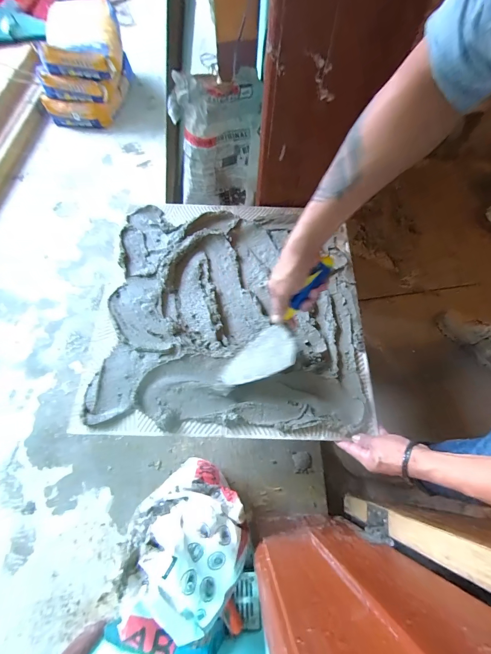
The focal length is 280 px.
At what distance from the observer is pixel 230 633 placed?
59.8 cm

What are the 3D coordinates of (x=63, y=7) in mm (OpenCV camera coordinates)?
(-693, -1213, 1070)

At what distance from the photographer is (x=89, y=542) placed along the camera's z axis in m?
0.704

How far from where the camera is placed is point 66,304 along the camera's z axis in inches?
37.72

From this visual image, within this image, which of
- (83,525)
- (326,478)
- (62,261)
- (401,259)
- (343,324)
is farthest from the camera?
(401,259)

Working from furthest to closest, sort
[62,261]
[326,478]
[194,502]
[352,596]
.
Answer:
1. [62,261]
2. [326,478]
3. [194,502]
4. [352,596]

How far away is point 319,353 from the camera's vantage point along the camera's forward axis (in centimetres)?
59.1

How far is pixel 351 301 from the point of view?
66.0cm

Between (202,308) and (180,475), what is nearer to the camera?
(202,308)

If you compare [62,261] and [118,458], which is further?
[62,261]

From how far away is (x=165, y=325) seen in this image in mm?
610

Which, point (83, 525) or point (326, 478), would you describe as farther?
point (326, 478)

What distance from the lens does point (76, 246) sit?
106.6cm

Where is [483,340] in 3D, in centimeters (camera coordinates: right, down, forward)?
(82.3, 4.6, 97.4)

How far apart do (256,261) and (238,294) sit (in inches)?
4.00

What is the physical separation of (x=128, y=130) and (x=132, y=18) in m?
0.877

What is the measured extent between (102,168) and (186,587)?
1443mm

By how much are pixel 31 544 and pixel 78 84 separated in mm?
1546

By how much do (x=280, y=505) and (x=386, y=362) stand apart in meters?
0.693

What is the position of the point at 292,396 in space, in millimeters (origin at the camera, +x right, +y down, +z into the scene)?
(94, 140, 566)

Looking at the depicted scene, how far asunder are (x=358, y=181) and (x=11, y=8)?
174.4 cm

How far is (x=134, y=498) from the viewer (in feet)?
2.479

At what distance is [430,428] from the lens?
0.992 meters
